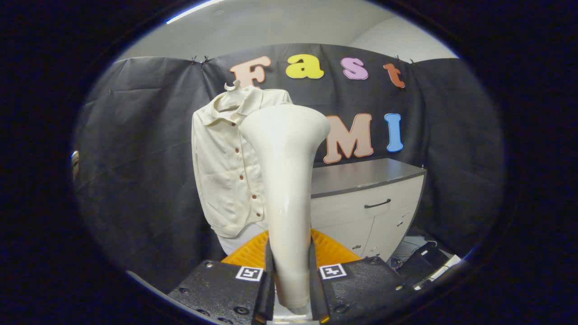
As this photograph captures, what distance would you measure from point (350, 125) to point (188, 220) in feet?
3.373

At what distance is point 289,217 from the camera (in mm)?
106

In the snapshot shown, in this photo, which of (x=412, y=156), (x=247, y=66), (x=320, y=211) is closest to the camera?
(x=320, y=211)

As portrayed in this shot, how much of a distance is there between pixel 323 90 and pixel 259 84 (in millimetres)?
368

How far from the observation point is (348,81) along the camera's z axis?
70.7 cm

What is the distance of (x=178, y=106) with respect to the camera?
533 millimetres

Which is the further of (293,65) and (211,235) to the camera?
(293,65)

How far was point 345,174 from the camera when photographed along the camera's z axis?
1.853 feet

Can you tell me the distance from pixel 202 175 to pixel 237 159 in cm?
16.2

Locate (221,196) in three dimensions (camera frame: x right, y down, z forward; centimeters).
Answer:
(-25.0, 11.1, 46.9)

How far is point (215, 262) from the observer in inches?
2.54

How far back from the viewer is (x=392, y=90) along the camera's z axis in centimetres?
70.8

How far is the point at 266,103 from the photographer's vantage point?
430mm

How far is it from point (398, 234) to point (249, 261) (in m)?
0.767

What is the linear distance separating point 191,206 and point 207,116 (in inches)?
18.18

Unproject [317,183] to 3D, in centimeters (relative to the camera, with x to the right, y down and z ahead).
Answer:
(8.8, 6.2, 50.7)

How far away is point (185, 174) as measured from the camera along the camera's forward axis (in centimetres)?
55.6

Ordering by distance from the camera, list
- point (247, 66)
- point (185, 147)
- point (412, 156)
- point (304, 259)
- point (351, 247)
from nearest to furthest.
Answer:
point (304, 259)
point (351, 247)
point (185, 147)
point (247, 66)
point (412, 156)

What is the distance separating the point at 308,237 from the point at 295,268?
3.3 cm

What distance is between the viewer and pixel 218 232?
483 millimetres

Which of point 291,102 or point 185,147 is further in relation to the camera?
point 185,147

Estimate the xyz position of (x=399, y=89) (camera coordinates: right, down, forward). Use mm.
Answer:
(774, -654, 699)
